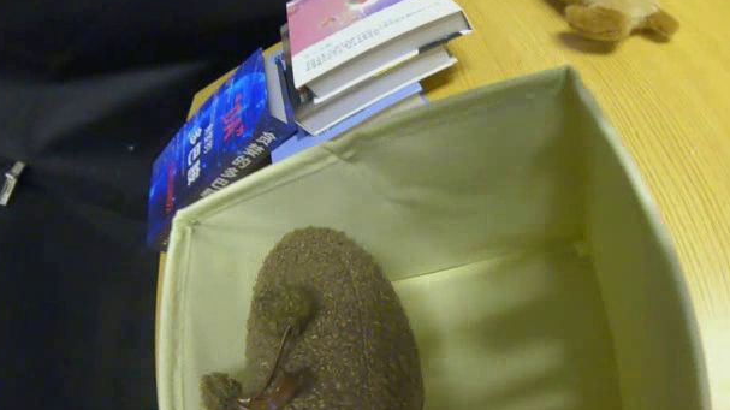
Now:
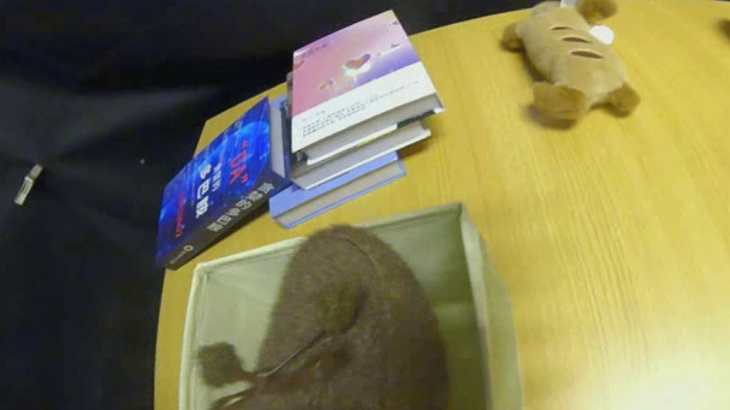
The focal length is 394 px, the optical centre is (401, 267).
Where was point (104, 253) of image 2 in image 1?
[97, 248]
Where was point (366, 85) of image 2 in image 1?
[376, 14]
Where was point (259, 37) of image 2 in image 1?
[247, 0]
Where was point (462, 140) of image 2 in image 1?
[491, 70]
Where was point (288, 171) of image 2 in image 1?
[291, 115]
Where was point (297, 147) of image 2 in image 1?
[301, 83]
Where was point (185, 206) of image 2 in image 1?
[176, 176]
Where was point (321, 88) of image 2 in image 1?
[323, 26]
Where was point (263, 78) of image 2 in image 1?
[254, 46]
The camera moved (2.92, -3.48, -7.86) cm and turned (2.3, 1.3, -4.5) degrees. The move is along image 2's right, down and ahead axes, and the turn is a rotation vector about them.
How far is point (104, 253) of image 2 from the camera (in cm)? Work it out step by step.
Match in image 1: (97, 248)
Lens distortion: too large to triangulate
Depth by eye: about 74.7 cm
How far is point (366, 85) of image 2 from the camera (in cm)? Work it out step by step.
Match in image 1: (376, 14)
Lens distortion: too large to triangulate
Depth by eye: about 37.1 cm
